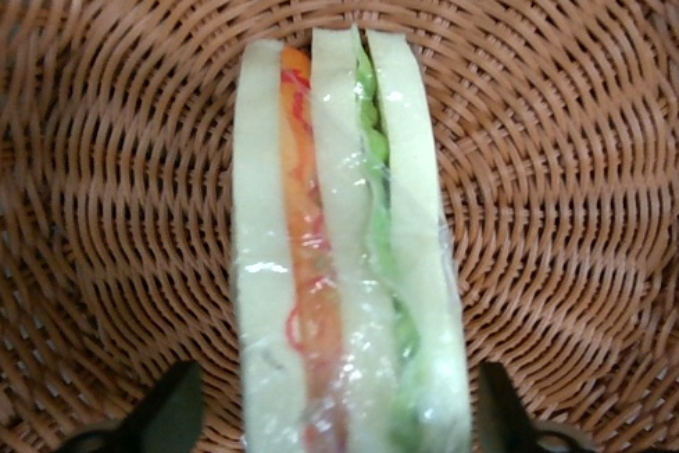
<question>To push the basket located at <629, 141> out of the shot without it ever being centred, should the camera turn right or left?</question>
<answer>left</answer>
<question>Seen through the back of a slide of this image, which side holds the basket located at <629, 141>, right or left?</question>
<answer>left</answer>
